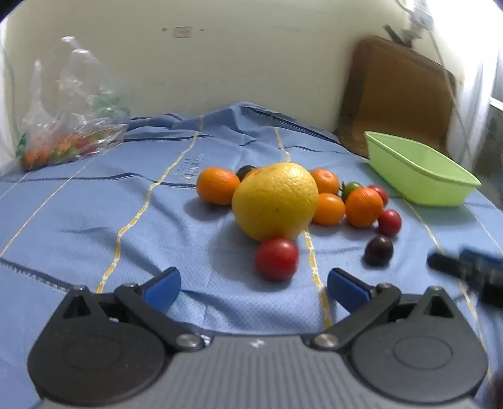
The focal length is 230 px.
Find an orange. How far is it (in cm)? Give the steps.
Location: (215, 185)
Edges: (212, 202), (222, 168)
Span in pixels = √((222 - 212)² + (202 - 168)²) = 35 px
Actual span ≈ 3.3 cm
Depth = focal length · actual span / span in pixels = 230 · 3.3 / 35 = 21.7 cm
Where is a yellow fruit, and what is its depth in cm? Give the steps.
Location: (275, 202)
Edges: (231, 204), (317, 199)
Span in pixels = √((317 - 231)² + (204 - 199)²) = 86 px
Actual span ≈ 6.6 cm
Depth = focal length · actual span / span in pixels = 230 · 6.6 / 86 = 17.7 cm
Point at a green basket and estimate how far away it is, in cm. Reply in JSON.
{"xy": [423, 175], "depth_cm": 23.0}
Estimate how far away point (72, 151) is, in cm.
30.7
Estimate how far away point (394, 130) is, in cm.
48.4
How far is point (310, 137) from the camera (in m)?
0.43
